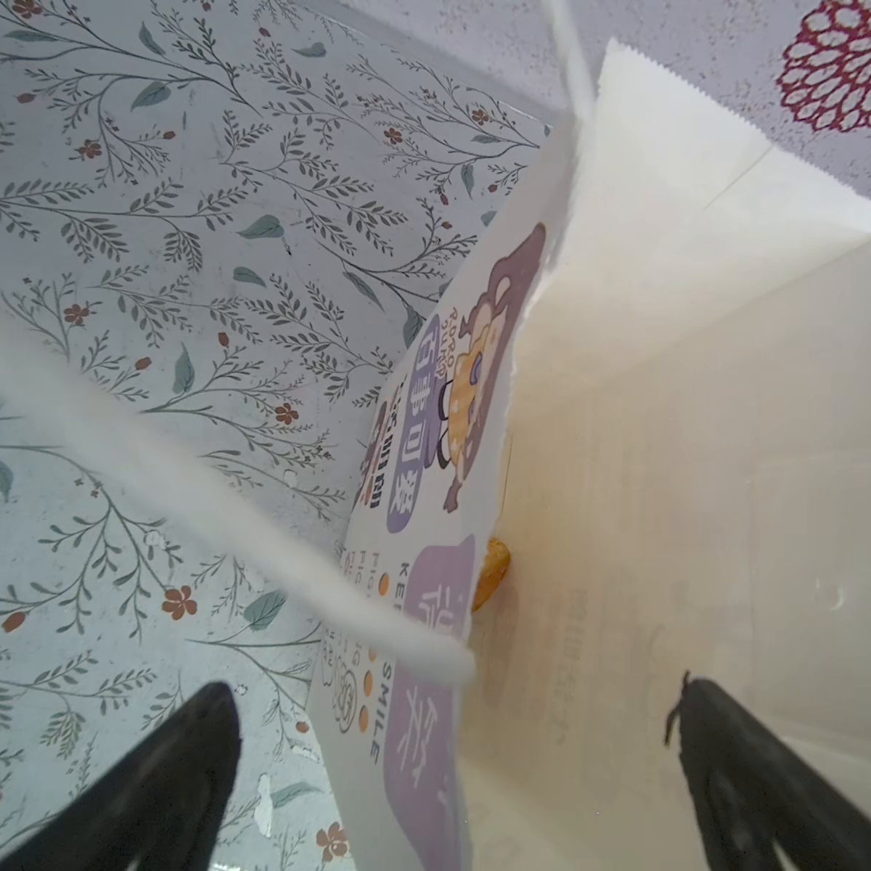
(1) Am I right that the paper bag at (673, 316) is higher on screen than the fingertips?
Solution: yes
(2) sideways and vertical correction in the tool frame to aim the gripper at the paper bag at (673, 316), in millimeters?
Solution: 87 right and 38 up
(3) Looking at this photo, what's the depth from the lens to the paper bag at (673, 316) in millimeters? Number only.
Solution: 200
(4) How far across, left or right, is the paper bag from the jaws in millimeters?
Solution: 87 right
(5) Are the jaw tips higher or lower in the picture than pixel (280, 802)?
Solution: higher
